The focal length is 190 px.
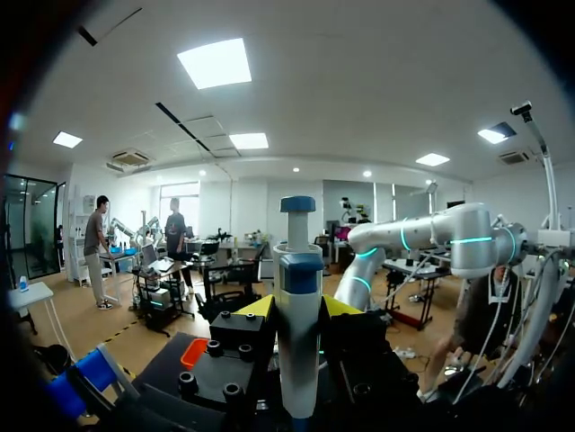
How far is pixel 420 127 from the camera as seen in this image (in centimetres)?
209.3

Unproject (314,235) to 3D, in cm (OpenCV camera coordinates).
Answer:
(47.2, 27.6, 534.7)

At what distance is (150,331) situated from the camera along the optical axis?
1.47 meters

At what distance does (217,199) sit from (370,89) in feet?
15.57

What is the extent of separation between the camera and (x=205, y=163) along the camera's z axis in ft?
11.62

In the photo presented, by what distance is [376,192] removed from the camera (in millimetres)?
5545

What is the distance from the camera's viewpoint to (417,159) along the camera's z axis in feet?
11.17

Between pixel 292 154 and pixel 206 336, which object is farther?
pixel 292 154

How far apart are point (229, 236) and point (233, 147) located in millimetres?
2200

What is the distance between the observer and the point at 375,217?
550.7 cm

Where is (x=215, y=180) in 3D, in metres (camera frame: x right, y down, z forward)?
(-2.359, -1.297, 5.037)

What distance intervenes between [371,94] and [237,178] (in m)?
4.29

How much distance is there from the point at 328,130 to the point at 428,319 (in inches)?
120.69

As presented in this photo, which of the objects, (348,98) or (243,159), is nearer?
(348,98)

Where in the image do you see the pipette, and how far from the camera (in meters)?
(296, 298), 0.093 meters

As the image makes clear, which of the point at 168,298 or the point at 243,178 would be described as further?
the point at 243,178

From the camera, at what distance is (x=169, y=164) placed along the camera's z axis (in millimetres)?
3446

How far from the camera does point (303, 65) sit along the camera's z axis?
126.4 centimetres
